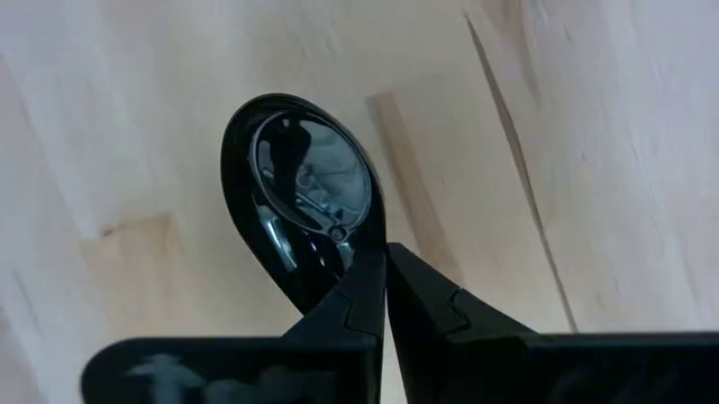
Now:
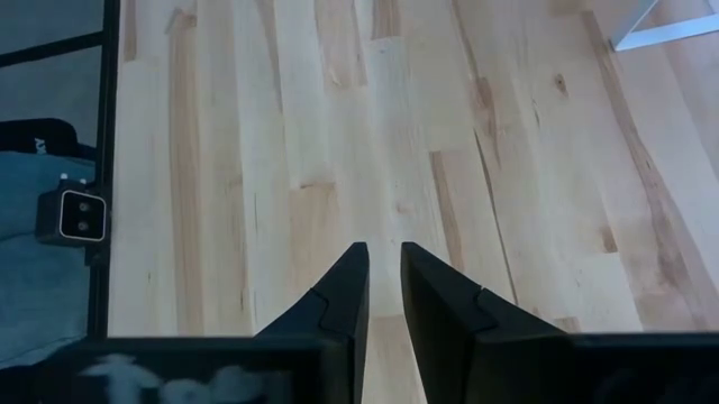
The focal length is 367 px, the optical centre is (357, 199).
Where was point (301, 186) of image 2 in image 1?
[104, 232]
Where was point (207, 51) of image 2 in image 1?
out of view
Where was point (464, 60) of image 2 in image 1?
out of view
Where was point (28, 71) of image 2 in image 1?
out of view
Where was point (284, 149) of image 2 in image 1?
[40, 153]
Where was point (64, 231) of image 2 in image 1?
out of view
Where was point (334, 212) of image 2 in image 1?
[186, 278]
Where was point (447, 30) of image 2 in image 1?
out of view
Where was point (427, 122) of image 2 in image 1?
[346, 19]
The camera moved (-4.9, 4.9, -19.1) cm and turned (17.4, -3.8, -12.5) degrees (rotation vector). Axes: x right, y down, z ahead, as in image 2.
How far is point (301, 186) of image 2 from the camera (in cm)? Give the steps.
In image 1: (104, 232)
Lens distortion: small
With the camera's turn undone = (104, 232) rotated by (-17.4, 3.8, 12.5) degrees = (113, 290)
Parallax in x = 113 - 301 = -188 px
Pixels from centre = 113 - 357 = -244 px
Depth = (focal length × move right - pixels from centre × move ahead) / parallax = (367 × (-4.9) - (-244) × (-19.1)) / (-188) = (-1798.3 - 4660.4) / (-188) = -6458.7 / (-188) = 34.4 cm
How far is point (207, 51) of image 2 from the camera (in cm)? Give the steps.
In image 1: out of view, so can't triangulate
Depth by eye ≈ 39.4 cm
